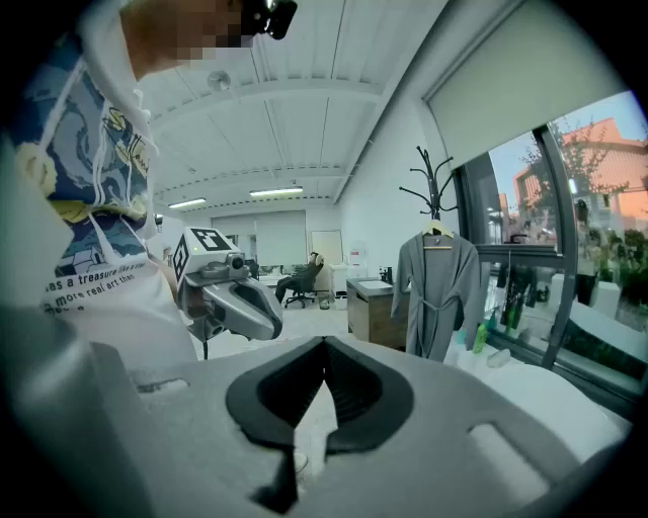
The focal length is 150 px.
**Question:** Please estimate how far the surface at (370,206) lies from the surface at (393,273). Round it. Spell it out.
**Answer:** one hundred twenty centimetres

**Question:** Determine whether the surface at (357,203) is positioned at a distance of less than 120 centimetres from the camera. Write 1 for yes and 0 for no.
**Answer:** 0

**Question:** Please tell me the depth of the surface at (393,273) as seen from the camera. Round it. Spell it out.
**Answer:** one hundred seventy-one centimetres

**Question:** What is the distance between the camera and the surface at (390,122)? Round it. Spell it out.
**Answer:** one hundred forty-one centimetres

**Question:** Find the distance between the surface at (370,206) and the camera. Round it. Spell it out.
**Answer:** two hundred thirty-four centimetres

